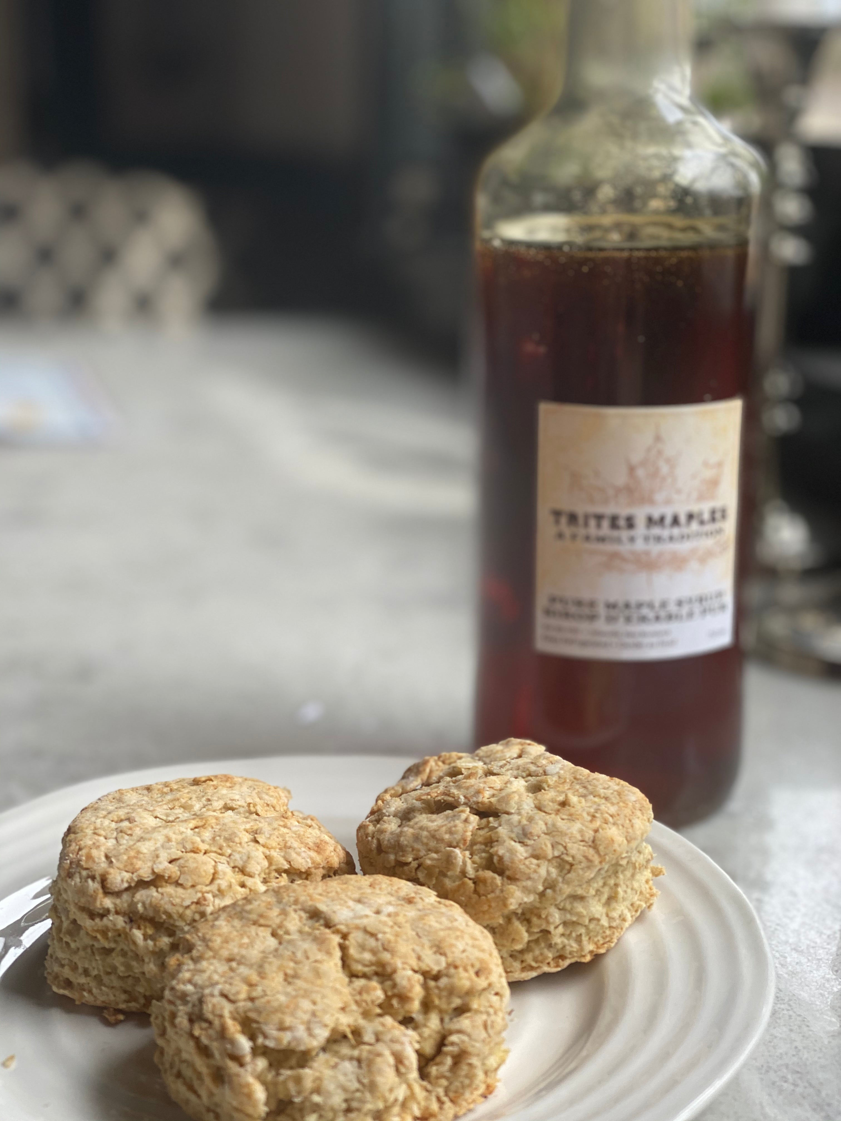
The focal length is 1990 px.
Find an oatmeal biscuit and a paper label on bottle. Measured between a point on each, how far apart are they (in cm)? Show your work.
Oatmeal biscuit: pixel (167, 876), depth ≈ 42.7 cm
Paper label on bottle: pixel (636, 530), depth ≈ 51.2 cm
Difference in the image plane ≈ 13.3 cm
Depth difference = 51.2 - 42.7 = 8.5 cm
Straight-line distance = sqrt(difference in the image plane^2 + depth difference^2) = sqrt(13.3^2 + 8.5^2) = 15.8 cm
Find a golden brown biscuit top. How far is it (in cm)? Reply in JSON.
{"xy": [334, 963], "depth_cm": 40.1}
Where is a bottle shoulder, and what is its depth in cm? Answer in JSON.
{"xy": [623, 166], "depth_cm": 51.5}
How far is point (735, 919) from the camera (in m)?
0.45
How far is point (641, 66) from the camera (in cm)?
51.4
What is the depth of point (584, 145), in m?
0.52
